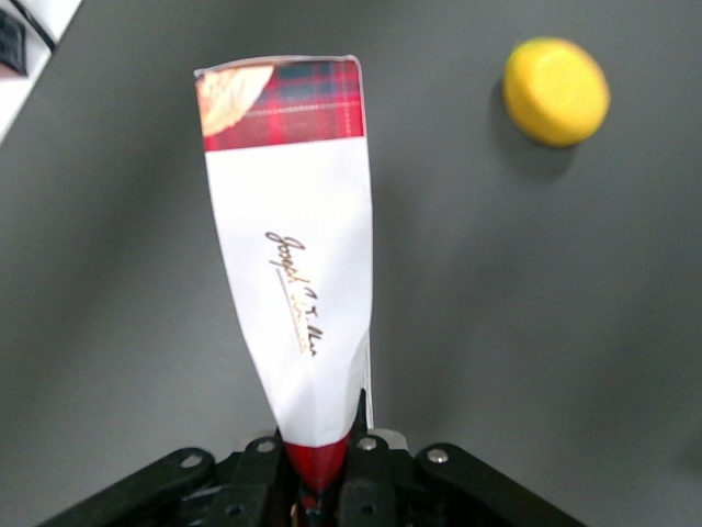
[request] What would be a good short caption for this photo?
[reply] Robot gripper holding a packet
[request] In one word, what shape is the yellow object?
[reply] Round
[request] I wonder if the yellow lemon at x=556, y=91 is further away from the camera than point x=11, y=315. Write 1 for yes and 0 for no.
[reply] 0
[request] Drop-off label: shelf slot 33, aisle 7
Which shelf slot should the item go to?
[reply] Slot 33
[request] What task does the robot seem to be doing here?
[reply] Picking up a packet
